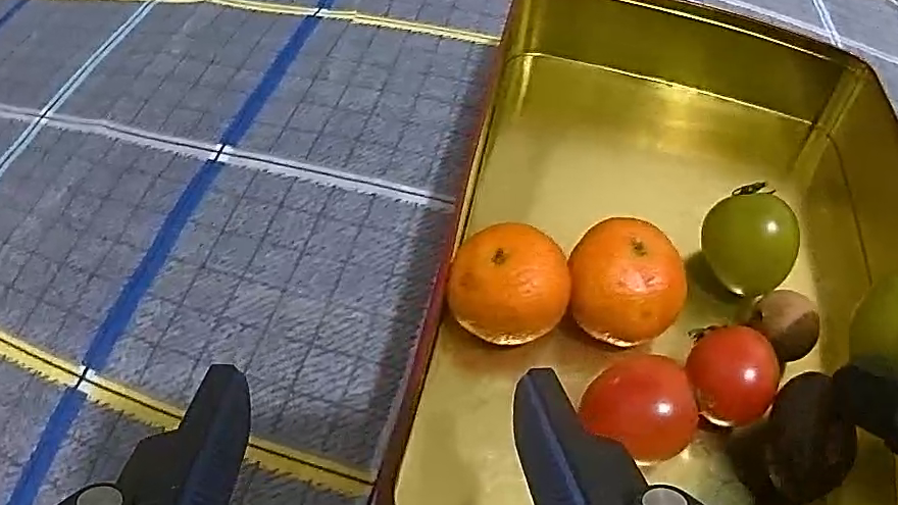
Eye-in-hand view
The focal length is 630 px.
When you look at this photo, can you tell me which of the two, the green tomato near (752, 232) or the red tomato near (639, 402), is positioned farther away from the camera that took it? green tomato
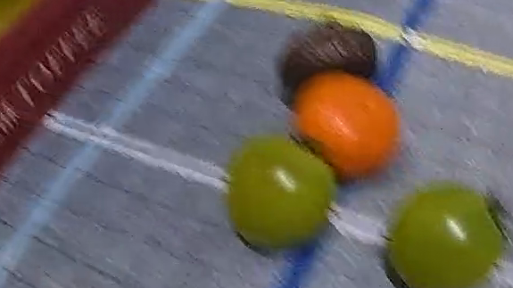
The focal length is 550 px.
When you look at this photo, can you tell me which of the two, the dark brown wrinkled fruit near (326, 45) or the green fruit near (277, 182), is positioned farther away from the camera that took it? dark brown wrinkled fruit
